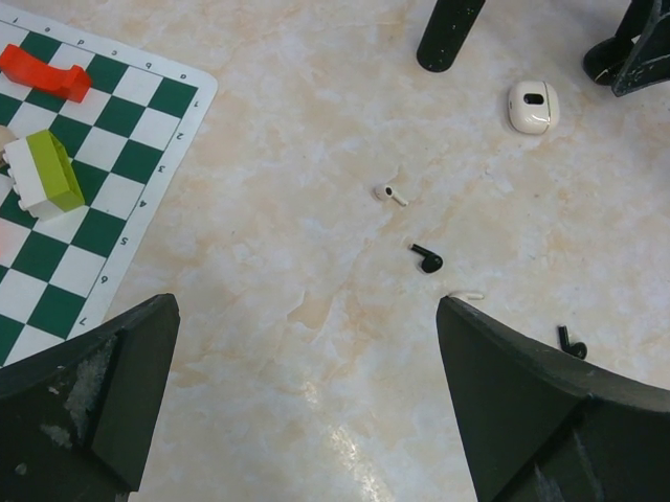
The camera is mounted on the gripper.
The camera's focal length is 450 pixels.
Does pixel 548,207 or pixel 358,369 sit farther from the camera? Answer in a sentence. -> Given pixel 548,207 and pixel 358,369, the farther one from the lens is pixel 548,207.
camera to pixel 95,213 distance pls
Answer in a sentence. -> From the lens, pixel 95,213 is about 385 mm away.
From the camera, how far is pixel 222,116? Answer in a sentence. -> From the viewpoint of this photo, pixel 222,116 is 426 mm away.
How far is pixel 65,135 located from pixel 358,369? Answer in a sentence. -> The distance from pixel 65,135 to pixel 358,369 is 341 mm.
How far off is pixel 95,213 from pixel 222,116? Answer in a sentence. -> The direct distance between pixel 222,116 and pixel 95,213 works out to 147 mm.
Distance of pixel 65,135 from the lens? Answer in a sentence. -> Measured from the camera, pixel 65,135 is 403 mm away.
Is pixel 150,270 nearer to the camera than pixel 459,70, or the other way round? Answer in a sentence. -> Of pixel 150,270 and pixel 459,70, the one nearer the lens is pixel 150,270.
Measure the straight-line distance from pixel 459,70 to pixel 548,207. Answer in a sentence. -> Pixel 459,70 and pixel 548,207 sit about 164 mm from each other.
